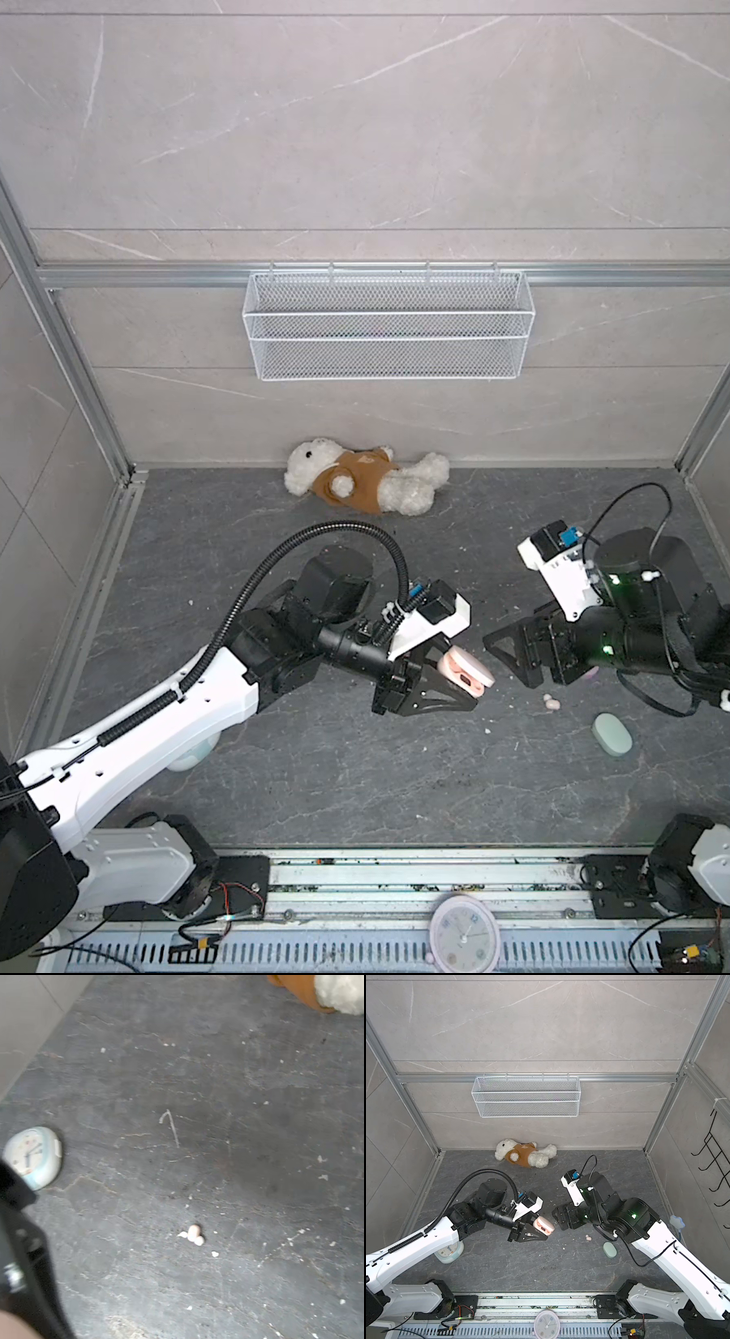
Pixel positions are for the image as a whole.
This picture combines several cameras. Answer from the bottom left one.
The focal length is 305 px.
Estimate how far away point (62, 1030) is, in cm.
63.3
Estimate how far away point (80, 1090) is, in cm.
56.4
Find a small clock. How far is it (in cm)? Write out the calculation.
Pixel: (32, 1157)
Endpoints: (18, 1132), (57, 1176)
Span in the image = √((57 - 18)² + (1176 - 1132)²) = 59 px
True span ≈ 10.2 cm
Depth = focal length × true span / span in the image = 305 × 10.2 / 59 = 52.7 cm
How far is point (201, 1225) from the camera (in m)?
0.421
